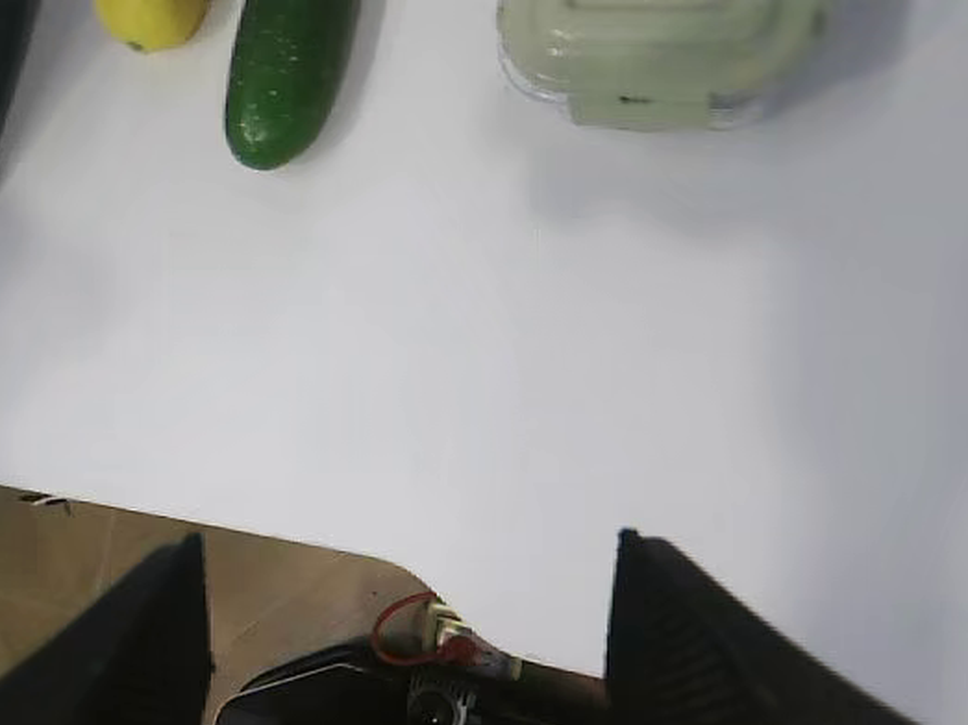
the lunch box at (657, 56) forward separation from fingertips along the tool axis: 204 mm
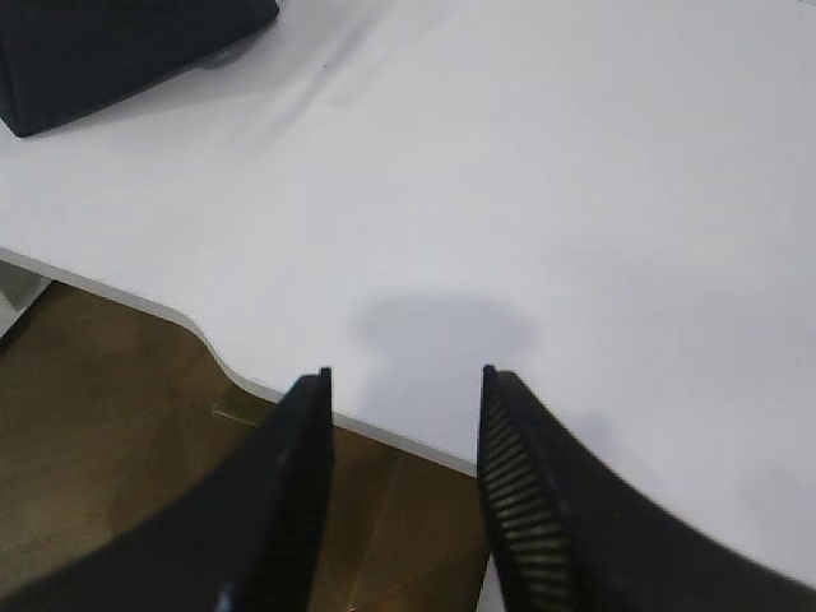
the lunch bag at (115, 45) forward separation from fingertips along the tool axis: 364 mm
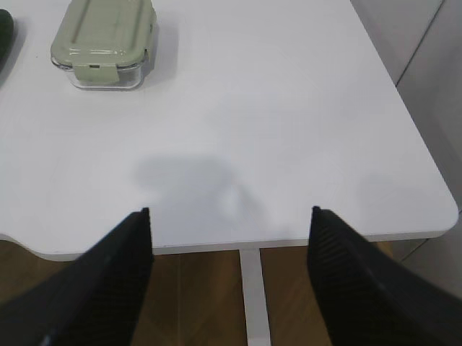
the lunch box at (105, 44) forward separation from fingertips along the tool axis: 301 mm
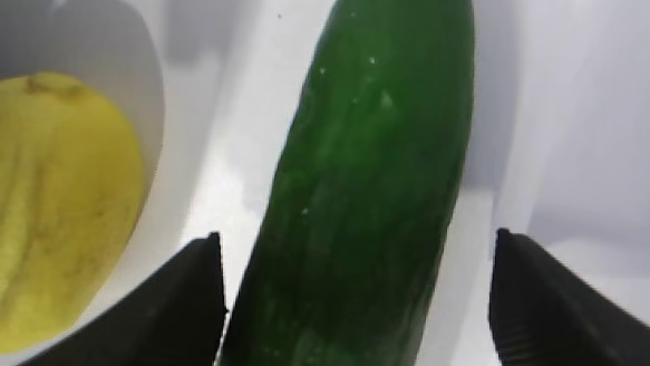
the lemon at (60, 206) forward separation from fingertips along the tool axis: 6 mm
